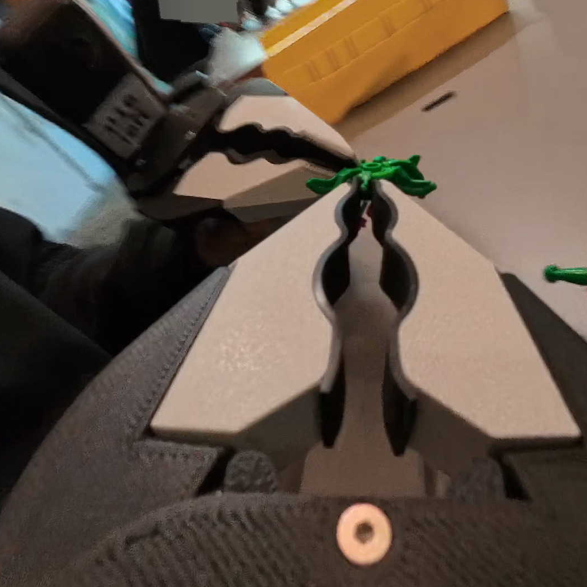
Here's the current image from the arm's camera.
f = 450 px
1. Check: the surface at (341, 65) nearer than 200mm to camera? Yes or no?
No
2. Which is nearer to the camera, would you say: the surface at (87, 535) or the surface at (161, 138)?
The surface at (87, 535)
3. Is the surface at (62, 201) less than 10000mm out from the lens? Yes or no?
Yes
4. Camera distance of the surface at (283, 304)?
88mm
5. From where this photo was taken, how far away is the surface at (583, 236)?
195mm
